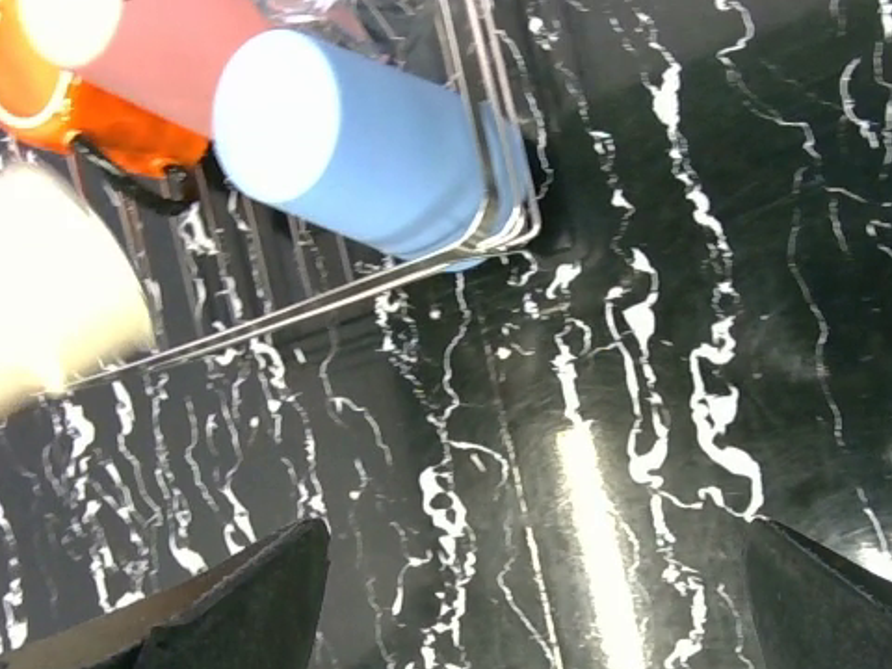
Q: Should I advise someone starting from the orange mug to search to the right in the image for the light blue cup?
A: Yes.
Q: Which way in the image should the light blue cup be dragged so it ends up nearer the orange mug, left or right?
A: Left.
